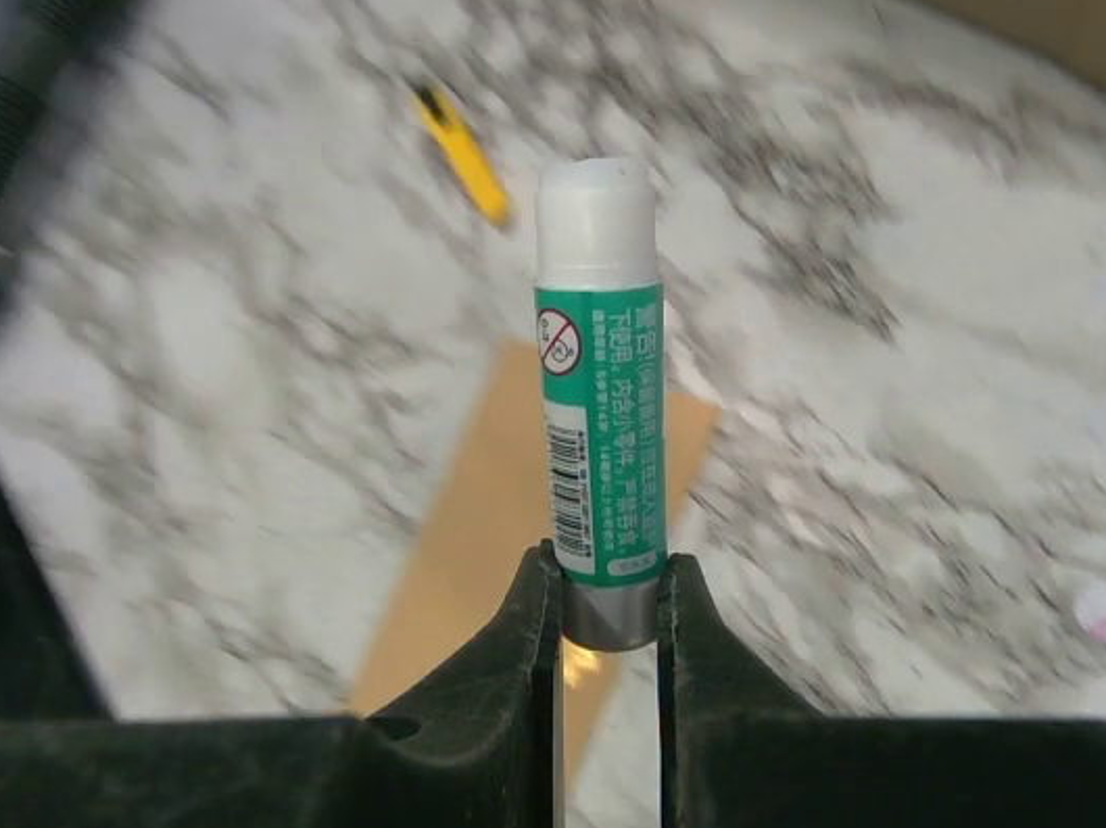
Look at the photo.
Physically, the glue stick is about 8 centimetres in length.
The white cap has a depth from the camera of 11 centimetres.
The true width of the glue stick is 2 centimetres.
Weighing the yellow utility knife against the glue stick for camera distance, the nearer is the glue stick.
